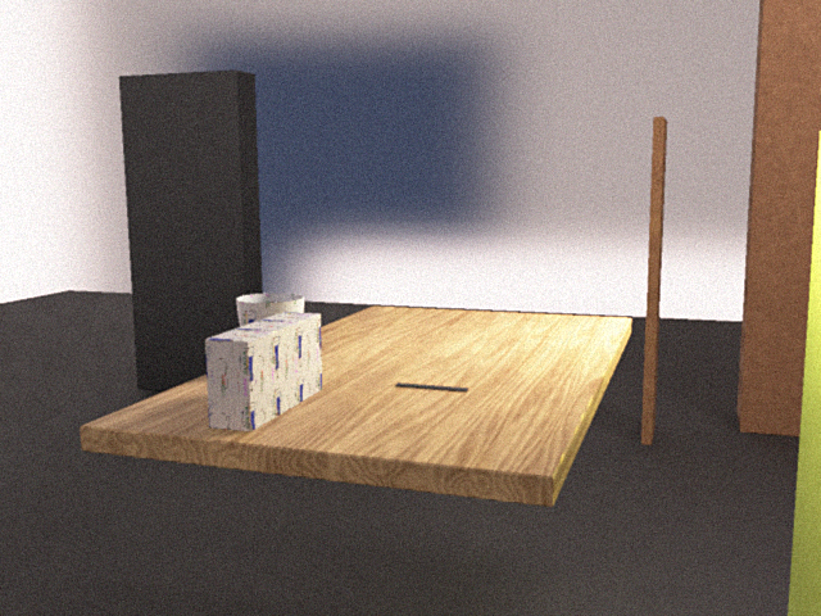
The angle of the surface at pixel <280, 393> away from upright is 0 deg.
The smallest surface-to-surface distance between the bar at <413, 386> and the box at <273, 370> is 9.5 cm.
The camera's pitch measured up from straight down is 81 deg.
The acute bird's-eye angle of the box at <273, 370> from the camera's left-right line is 72 deg.
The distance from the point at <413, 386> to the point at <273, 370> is 21.2 cm.
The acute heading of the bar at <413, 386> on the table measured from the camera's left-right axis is 19 deg.
